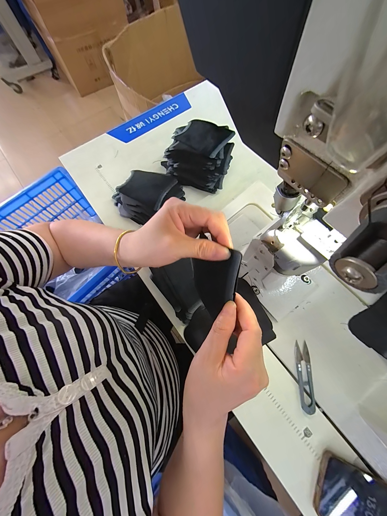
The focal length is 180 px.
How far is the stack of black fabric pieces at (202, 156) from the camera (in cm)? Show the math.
Opposite edges: (207, 121), (189, 186)
Actual span ≈ 16.0 cm
Apparent span = √((207 − 189)² + (186 − 121)²) = 67 px
Depth = focal length × actual span / apparent span = 180 × 16.0 / 67 = 43.0 cm
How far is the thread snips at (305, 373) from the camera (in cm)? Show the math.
Opposite edges: (297, 341), (307, 414)
Actual span ≈ 12.1 cm
Apparent span = √((307 − 297)² + (414 − 341)²) = 74 px
Depth = focal length × actual span / apparent span = 180 × 12.1 / 74 = 29.4 cm
